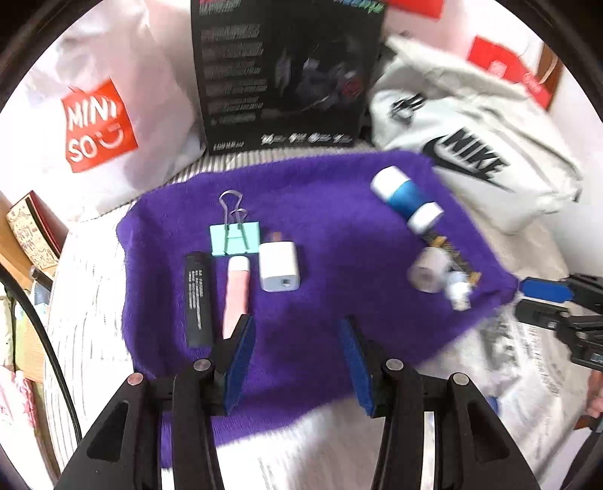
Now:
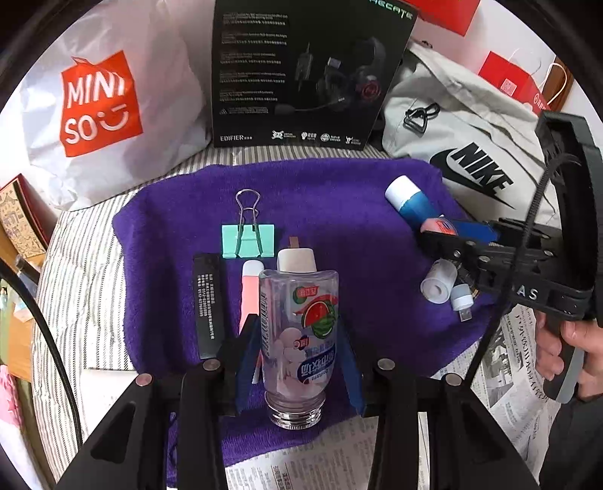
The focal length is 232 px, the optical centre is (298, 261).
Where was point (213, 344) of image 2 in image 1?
[201, 333]
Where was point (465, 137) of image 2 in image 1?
[453, 124]
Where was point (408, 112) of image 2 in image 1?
[393, 104]
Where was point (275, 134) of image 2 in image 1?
[265, 138]
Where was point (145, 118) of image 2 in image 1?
[139, 134]
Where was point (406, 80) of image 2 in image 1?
[387, 73]
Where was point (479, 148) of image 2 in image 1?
[469, 133]
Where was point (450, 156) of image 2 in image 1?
[440, 144]
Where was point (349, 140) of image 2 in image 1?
[338, 138]
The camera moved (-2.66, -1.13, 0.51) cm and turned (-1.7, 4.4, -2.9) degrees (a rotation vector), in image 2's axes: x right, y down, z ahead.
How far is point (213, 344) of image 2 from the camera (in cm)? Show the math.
Same point in image 1: (201, 333)
Lens distortion: too large to triangulate
Depth by eye ≈ 13.8 cm
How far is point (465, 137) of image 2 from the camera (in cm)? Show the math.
Same point in image 1: (453, 124)
Lens distortion: too large to triangulate
Depth by eye ≈ 21.3 cm
